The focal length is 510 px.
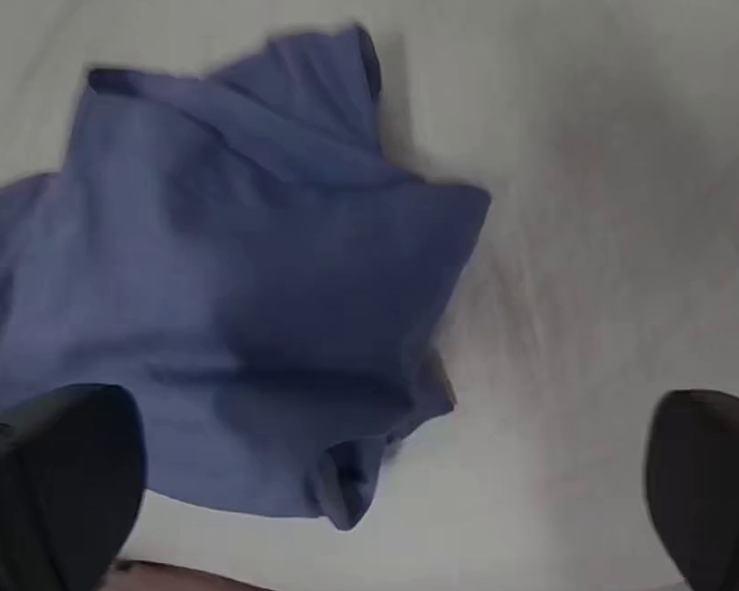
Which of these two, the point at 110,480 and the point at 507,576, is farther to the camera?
the point at 507,576

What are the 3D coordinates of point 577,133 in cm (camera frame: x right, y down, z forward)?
(7.3, -5.4, 16.3)

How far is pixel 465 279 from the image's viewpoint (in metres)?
0.17

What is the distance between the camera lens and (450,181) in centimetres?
17.8

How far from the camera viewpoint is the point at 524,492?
0.16 metres

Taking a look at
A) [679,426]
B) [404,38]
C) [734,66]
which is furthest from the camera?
[404,38]

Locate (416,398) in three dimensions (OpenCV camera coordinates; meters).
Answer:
(0.015, 0.034, 0.167)

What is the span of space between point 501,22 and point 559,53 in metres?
0.03

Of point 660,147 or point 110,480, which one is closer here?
point 110,480

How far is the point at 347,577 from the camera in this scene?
17.9 cm

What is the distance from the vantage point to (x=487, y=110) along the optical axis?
0.18m

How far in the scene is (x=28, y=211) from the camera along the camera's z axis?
25.3 cm

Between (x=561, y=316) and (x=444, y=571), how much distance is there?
0.10 metres

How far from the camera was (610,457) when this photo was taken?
15.1 cm

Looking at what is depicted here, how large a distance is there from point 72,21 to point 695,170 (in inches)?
14.78

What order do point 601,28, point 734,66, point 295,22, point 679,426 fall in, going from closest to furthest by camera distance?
point 679,426, point 734,66, point 601,28, point 295,22

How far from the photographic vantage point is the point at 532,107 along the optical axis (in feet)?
0.56

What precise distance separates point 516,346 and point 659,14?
0.14m

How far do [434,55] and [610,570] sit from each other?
0.20 metres

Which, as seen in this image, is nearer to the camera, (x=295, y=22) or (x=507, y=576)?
(x=507, y=576)

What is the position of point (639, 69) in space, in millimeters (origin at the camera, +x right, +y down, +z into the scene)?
(99, -77, 155)

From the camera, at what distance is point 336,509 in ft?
0.54

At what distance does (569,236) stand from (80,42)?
31.3 centimetres
